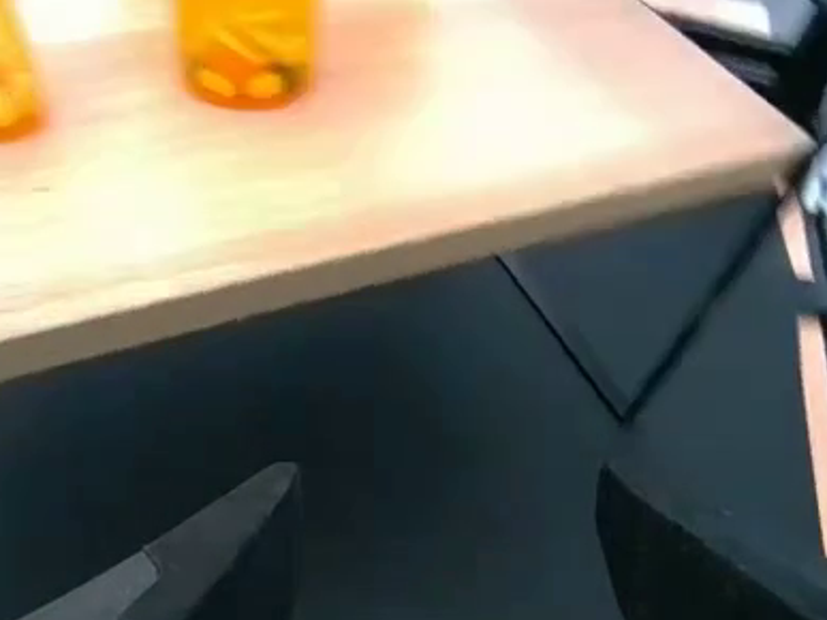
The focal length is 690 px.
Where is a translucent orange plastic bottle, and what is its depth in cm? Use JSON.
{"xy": [248, 28], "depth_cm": 17.5}
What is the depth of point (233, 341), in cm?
32.8
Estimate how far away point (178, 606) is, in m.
0.06
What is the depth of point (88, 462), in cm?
28.2
